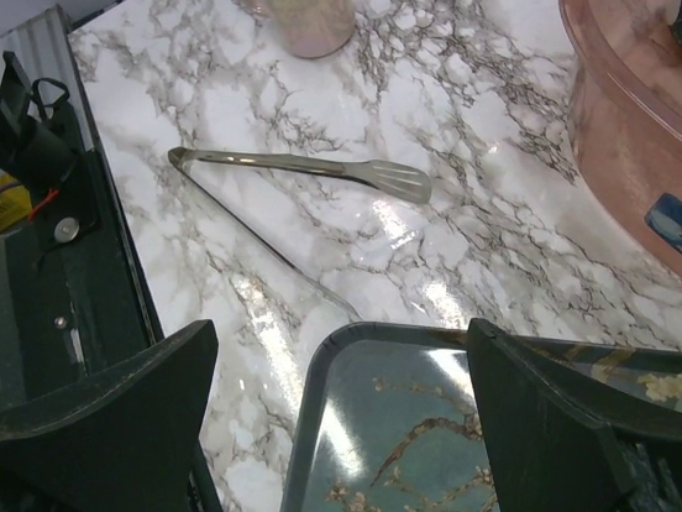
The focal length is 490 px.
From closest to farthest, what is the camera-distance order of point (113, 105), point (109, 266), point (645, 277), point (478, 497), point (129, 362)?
point (129, 362)
point (478, 497)
point (645, 277)
point (109, 266)
point (113, 105)

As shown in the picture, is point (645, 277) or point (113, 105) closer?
point (645, 277)

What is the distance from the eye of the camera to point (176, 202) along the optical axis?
0.502 metres

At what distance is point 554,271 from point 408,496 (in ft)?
0.664

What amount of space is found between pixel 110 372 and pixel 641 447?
0.097 meters

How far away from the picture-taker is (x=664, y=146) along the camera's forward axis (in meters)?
0.238

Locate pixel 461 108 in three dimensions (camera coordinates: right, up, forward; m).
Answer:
(0.114, 0.139, 0.457)

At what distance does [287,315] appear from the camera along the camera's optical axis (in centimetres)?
42.0

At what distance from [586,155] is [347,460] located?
0.294 m

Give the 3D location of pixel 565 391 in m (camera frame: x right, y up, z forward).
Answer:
(0.041, -0.024, 0.085)

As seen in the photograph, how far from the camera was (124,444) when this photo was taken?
9.1 centimetres

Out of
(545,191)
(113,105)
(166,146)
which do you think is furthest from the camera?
(113,105)

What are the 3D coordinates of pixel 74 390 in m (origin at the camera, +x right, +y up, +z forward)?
(-0.051, -0.026, 0.093)

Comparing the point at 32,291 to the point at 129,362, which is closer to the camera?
the point at 129,362

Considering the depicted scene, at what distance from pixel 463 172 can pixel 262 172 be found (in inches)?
7.72

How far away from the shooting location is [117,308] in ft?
1.537

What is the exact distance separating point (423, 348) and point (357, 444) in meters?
0.088

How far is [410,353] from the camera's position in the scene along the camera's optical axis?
14.77 inches

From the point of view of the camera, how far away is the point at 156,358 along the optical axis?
110mm

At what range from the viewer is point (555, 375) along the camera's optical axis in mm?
93

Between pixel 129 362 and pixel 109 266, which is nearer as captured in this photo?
pixel 129 362

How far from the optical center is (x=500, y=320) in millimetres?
371

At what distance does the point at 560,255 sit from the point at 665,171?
120 millimetres
